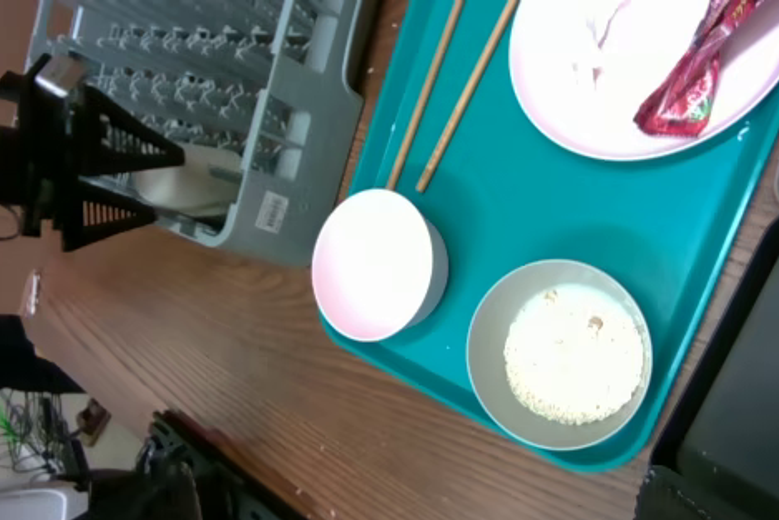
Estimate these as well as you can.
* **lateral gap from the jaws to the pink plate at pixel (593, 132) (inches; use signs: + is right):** 4.9
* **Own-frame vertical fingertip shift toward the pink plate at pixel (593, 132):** up
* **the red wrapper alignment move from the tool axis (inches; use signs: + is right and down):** (6.4, -1.5)
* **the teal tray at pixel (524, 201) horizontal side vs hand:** right
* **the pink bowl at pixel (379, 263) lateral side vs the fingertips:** left
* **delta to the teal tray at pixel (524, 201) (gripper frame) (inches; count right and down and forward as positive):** (3.2, 1.3, 13.0)
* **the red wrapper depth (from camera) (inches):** 13.4
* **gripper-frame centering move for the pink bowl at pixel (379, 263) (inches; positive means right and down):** (-1.2, 3.6)
